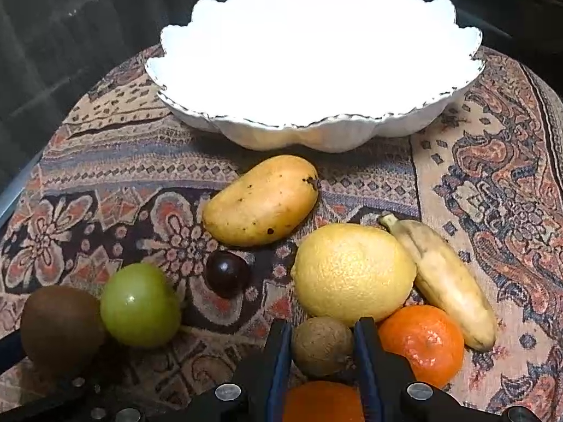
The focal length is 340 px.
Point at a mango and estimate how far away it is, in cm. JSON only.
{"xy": [262, 200], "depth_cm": 19.4}
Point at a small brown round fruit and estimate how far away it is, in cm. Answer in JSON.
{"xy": [323, 344], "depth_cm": 11.2}
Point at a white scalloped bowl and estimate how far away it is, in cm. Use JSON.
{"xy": [317, 131], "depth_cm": 18.4}
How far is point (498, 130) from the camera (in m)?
0.262
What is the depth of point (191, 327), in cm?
18.8
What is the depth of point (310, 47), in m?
0.317
